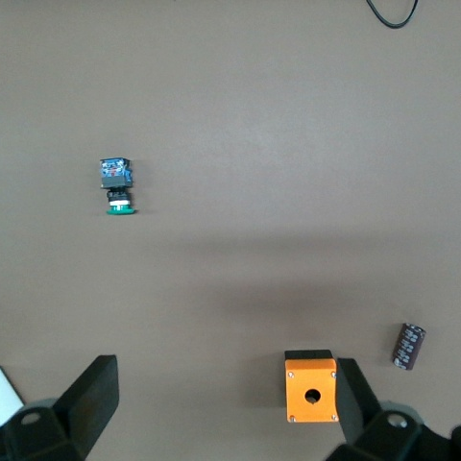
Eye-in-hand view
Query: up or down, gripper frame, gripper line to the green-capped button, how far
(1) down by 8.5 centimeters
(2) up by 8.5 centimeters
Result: 2
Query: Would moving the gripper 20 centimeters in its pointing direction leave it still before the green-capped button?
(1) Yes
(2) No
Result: 1
